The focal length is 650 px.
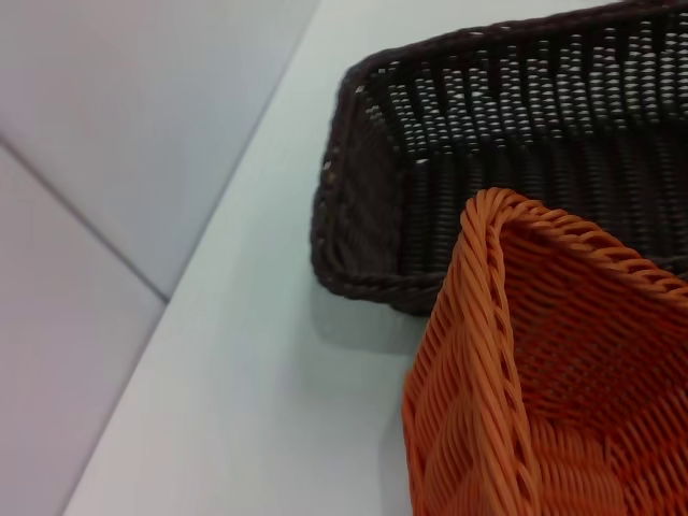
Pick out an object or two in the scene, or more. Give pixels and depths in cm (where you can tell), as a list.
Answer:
- brown basket (516, 141): 51.2 cm
- white table (248, 356): 50.3 cm
- orange basket (559, 356)

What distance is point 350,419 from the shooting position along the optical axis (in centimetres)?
44.3

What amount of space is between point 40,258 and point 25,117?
9.1cm

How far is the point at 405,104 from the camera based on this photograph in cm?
52.4

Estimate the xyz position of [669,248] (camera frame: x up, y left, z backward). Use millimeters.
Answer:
(8, -213, -424)

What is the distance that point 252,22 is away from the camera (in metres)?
0.65

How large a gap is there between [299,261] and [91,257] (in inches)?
6.31

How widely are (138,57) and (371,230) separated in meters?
0.23

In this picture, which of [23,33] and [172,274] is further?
[172,274]

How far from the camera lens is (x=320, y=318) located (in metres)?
0.50

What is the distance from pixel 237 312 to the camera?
20.99 inches

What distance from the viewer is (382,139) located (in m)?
0.53

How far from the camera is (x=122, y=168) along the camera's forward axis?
1.656 feet

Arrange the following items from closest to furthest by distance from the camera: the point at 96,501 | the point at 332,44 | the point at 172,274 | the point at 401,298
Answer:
1. the point at 401,298
2. the point at 96,501
3. the point at 172,274
4. the point at 332,44

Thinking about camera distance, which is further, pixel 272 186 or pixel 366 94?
pixel 272 186

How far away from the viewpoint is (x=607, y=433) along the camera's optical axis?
0.37 metres

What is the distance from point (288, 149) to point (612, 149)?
28.9cm

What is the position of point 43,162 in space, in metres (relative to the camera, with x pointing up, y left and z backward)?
(0.065, 0.195, -0.439)
